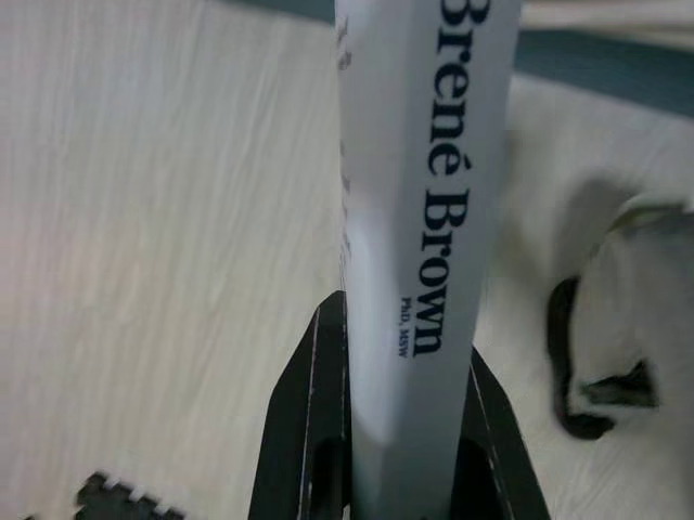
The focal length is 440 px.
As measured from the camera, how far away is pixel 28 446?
2.703 feet

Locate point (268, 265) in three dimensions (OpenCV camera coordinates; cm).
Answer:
(-11.6, 0.9, 62.1)

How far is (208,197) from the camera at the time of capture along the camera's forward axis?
2.076 ft

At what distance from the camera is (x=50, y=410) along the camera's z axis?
795 millimetres

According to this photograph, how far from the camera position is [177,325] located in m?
0.679

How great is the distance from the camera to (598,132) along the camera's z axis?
1.678 ft

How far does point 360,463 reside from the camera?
6.4cm

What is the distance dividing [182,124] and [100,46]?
0.192 metres

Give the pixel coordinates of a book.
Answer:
[423, 216]

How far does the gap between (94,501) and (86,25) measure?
0.802 m

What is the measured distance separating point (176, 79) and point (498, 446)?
0.695 m

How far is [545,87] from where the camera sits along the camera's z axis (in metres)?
0.518

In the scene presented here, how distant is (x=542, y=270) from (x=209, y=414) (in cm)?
53.3

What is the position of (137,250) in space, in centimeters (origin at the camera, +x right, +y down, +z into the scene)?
(-32.9, -1.3, 67.7)

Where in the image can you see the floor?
[162, 249]

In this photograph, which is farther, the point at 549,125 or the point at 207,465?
the point at 207,465

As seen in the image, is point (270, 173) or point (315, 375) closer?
point (315, 375)

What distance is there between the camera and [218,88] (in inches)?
24.34

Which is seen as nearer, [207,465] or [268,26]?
[268,26]
